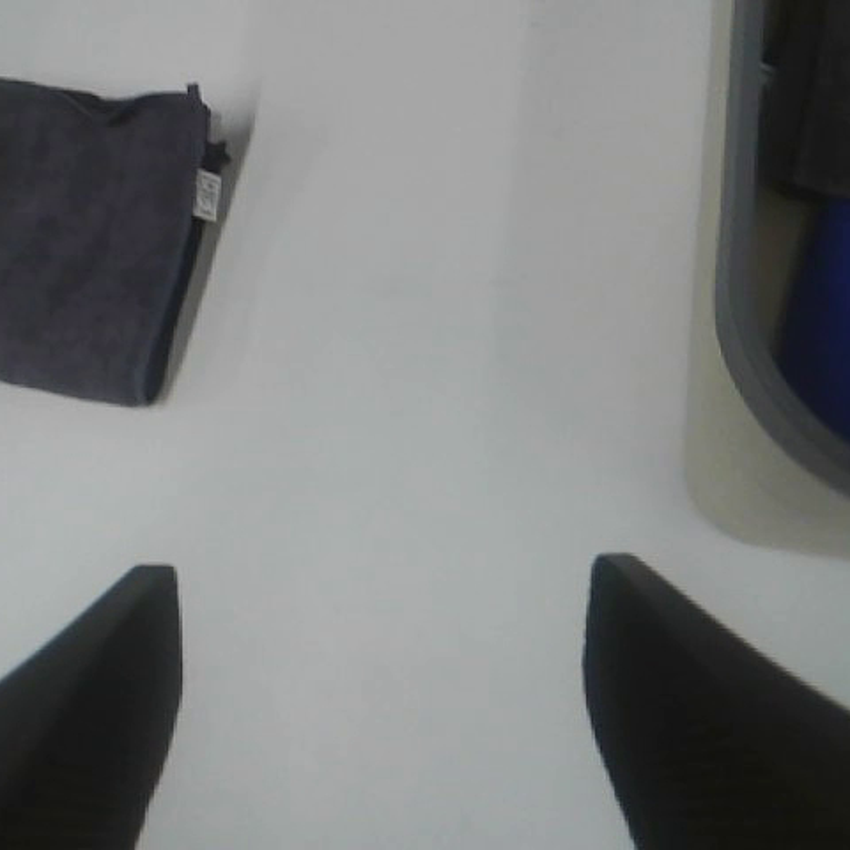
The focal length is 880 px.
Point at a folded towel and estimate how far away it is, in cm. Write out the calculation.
Pixel: (48, 239)
Endpoints: (26, 386), (111, 97)
Apparent size = sqrt((111 - 26)^2 + (386 - 97)^2) = 301 px
Real size ≈ 16.3 cm
Distance = focal length * real size / apparent size = 880 * 16.3 / 301 = 47.7 cm
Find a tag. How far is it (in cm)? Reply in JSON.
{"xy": [208, 193], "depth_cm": 46.7}
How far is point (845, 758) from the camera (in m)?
0.072
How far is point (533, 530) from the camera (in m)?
0.406
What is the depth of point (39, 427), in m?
0.466
